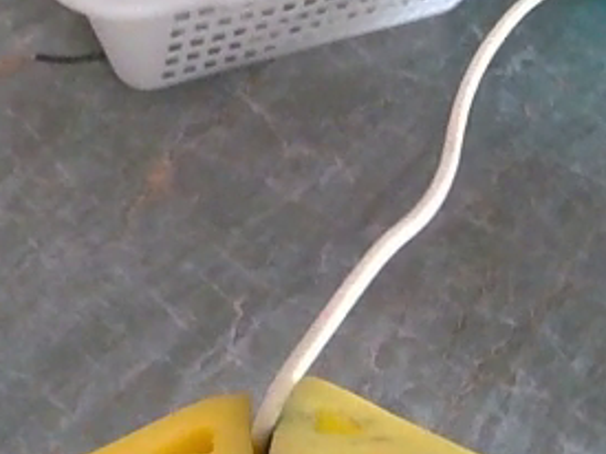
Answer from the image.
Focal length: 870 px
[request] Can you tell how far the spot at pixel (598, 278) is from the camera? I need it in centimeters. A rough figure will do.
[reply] 40
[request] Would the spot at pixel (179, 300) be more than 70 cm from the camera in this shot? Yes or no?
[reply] no
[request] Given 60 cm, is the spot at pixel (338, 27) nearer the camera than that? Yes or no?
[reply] yes
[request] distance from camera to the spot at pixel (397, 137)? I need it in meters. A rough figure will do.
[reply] 0.43
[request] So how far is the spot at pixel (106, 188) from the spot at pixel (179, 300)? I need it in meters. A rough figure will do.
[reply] 0.06
